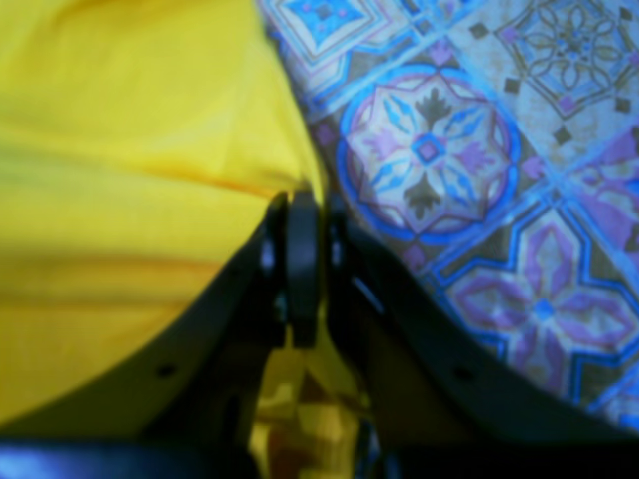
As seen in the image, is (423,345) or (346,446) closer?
(423,345)

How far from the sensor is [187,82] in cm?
15.9

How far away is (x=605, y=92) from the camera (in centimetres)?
18.1

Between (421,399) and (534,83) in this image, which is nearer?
(421,399)

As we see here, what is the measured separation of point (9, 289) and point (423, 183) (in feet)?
0.596

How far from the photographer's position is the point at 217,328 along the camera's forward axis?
68 mm

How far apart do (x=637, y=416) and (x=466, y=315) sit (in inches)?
3.34

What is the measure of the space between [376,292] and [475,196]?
0.376 feet

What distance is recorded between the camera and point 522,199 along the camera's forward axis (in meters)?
0.171

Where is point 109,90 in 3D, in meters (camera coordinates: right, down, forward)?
(-0.092, -0.065, 0.157)

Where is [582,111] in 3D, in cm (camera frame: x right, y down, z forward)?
(12.8, -6.2, 17.9)

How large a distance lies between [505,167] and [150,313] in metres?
0.171

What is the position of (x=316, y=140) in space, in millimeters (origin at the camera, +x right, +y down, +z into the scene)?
(-2, -47, 173)

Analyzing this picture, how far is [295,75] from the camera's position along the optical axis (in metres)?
0.178

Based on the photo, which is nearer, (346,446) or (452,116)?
(346,446)

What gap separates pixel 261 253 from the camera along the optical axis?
3.53 inches

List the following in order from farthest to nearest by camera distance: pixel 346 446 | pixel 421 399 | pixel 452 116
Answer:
pixel 452 116 > pixel 346 446 > pixel 421 399

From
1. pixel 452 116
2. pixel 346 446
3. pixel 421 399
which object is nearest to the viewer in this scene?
pixel 421 399

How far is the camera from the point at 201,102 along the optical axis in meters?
0.157

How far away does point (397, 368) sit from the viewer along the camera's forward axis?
6.9 centimetres

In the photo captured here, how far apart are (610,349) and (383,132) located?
14.1 cm

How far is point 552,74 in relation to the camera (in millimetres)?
181
